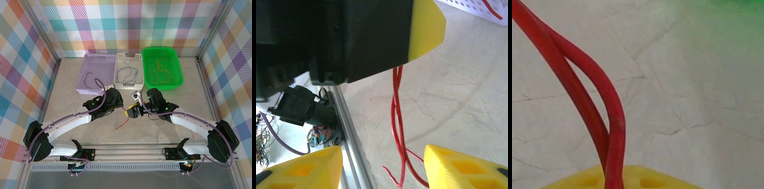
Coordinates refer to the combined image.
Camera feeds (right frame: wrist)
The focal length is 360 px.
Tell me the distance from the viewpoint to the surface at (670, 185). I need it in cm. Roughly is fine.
8 cm
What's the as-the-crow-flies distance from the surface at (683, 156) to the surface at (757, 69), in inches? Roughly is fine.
5 in
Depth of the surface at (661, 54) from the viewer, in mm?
313 mm
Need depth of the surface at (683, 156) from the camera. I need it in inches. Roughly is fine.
12 in
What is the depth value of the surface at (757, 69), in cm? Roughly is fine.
37 cm
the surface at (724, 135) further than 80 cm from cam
no
